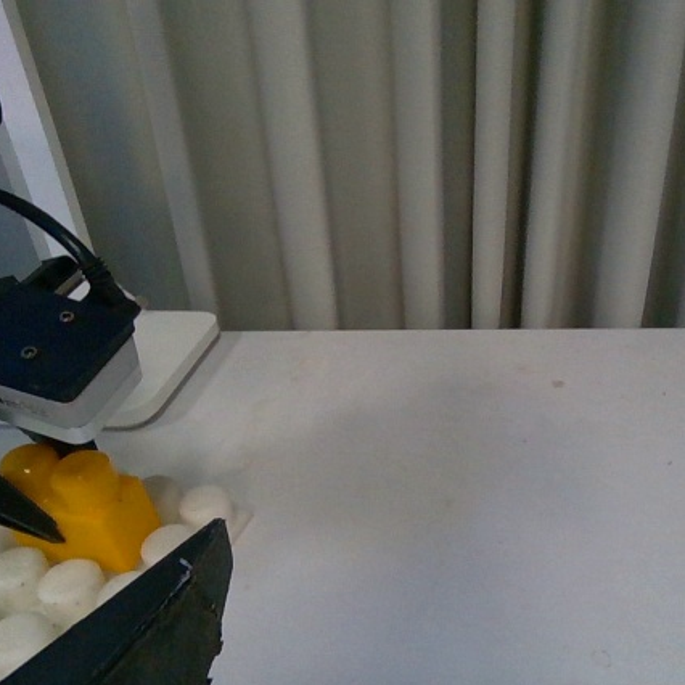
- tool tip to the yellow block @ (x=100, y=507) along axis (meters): 0.140
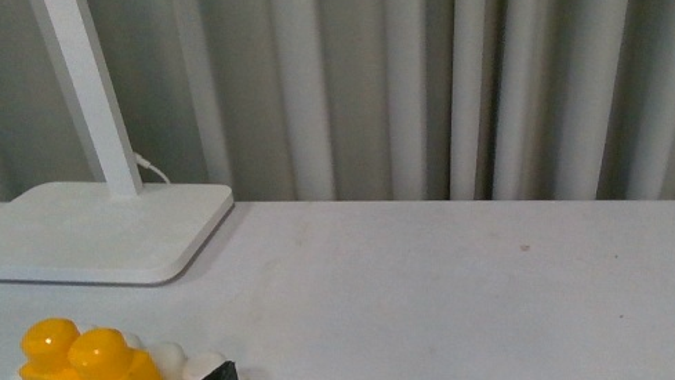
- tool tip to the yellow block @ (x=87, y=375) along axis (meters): 0.117
